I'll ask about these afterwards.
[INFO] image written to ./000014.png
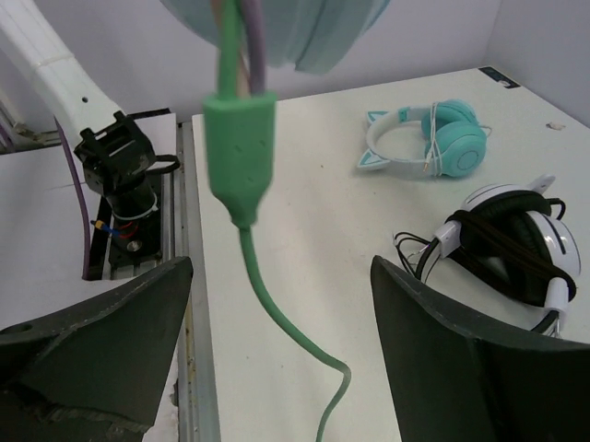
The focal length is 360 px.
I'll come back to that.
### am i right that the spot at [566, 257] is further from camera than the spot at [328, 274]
no

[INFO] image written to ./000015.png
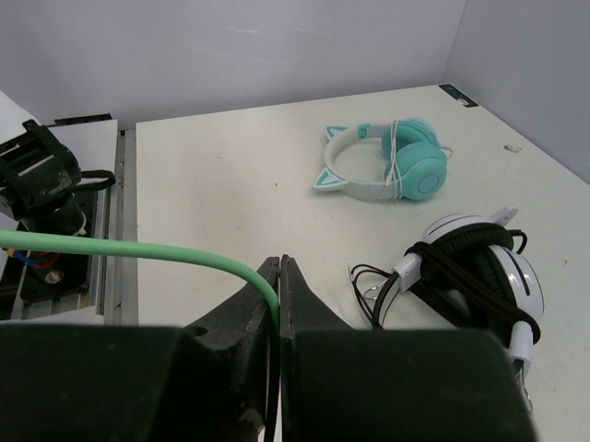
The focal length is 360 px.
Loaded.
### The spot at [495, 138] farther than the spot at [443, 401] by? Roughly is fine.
The gap is 64 cm.

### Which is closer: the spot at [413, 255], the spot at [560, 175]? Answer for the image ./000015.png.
That would be the spot at [413, 255].

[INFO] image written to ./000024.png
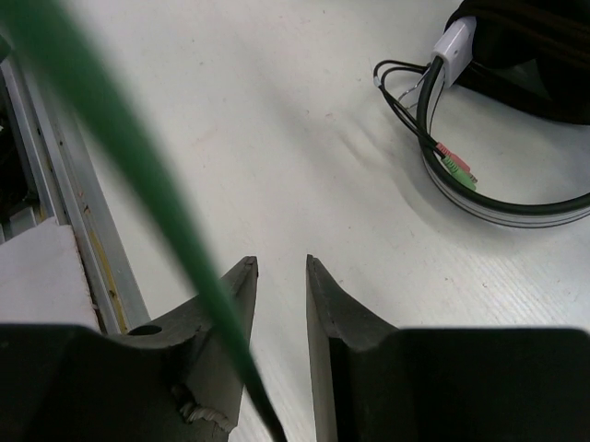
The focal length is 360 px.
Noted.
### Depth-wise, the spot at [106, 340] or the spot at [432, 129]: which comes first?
The spot at [106, 340], by the look of it.

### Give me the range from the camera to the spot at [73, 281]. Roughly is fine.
Estimated at 28 cm.

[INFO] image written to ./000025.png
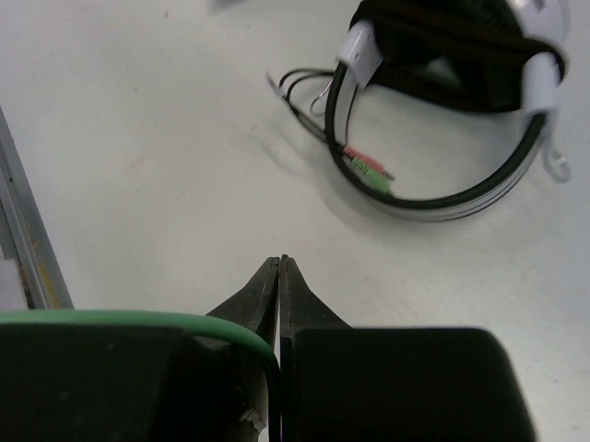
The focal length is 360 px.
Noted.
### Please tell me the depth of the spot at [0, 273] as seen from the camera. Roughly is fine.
Around 31 cm.

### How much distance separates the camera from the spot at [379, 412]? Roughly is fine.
3 cm, roughly.

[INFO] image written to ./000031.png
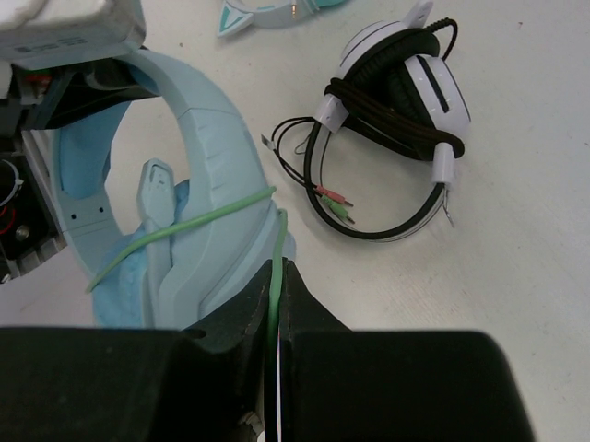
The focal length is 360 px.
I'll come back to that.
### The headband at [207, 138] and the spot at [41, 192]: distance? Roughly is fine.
approx 42 cm

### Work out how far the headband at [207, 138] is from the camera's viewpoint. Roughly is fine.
That's 16 cm.

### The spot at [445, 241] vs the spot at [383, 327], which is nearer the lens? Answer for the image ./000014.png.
Pretty sure it's the spot at [383, 327].

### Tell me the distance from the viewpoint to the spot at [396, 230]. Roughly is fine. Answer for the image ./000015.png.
Depth: 50 cm.

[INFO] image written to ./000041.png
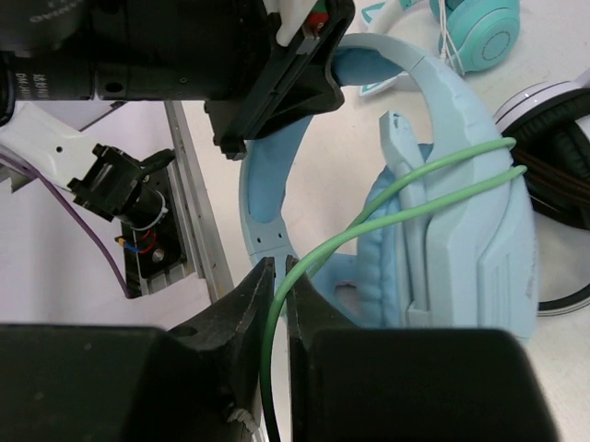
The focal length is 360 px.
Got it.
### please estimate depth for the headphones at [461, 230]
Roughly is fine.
The camera is 13 cm from the headphones at [461, 230].

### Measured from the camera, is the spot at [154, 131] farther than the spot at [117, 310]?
yes

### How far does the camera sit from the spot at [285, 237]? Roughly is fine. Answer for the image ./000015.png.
It's about 49 cm away.

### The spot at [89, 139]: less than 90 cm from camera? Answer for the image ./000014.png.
yes

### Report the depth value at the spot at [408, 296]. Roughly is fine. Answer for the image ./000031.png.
It's roughly 36 cm from the lens.

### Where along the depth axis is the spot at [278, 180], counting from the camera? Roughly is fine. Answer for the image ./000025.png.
29 cm.

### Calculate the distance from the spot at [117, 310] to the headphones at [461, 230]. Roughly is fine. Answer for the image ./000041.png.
About 49 cm.

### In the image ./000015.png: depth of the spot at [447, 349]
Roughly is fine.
3 cm.

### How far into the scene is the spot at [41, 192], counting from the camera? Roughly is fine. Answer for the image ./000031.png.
Looks like 46 cm.

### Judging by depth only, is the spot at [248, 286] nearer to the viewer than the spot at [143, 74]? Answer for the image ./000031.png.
yes

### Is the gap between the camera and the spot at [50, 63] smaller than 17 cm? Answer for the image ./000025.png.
no

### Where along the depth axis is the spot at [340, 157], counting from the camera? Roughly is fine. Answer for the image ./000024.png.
Its depth is about 29 cm.

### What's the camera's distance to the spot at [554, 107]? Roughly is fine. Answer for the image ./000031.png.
The depth is 37 cm.

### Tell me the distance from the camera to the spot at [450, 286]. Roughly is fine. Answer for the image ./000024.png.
Depth: 25 cm.

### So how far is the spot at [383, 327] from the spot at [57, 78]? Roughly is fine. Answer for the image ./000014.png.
That's roughly 46 cm.

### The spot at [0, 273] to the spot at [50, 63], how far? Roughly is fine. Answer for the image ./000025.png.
~24 cm

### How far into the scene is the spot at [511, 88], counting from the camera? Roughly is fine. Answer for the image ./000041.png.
Close to 42 cm.

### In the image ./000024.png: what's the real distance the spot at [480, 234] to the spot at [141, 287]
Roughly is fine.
I'd say 25 cm.

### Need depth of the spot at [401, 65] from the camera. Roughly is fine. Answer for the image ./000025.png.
About 29 cm.

